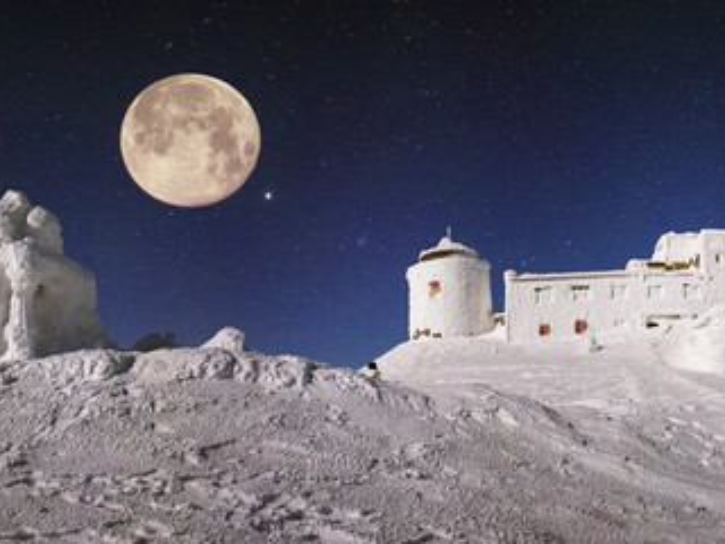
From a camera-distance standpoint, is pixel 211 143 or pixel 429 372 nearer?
pixel 211 143

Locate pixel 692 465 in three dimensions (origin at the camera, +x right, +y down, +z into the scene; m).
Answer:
(5.94, 3.51, 11.32)

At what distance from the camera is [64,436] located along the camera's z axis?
960 cm

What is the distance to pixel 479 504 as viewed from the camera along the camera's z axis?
8.30m

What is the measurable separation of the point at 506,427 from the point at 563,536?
397cm

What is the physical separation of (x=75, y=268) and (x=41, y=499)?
793 centimetres

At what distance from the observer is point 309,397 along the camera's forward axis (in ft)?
37.2

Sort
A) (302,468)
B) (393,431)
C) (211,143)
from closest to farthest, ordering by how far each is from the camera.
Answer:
(302,468)
(393,431)
(211,143)

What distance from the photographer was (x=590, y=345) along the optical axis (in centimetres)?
3002

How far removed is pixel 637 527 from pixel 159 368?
302 inches

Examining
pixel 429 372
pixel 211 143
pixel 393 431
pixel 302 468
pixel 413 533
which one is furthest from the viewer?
pixel 429 372

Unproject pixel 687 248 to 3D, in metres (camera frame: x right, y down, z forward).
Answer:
(19.93, -1.44, 38.59)

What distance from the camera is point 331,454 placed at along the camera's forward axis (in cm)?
949

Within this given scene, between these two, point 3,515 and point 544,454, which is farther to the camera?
point 544,454

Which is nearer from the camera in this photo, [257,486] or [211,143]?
[257,486]

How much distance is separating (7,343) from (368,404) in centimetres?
725

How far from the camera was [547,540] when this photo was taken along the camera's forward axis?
7.37 metres

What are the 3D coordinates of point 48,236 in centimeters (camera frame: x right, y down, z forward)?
(-645, -74, 1573)

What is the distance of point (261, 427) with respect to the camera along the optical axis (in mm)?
10140

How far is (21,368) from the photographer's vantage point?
11.6 meters

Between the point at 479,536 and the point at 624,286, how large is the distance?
3345 centimetres

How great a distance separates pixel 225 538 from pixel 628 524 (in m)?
4.85

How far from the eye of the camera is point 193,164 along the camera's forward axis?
19164 millimetres
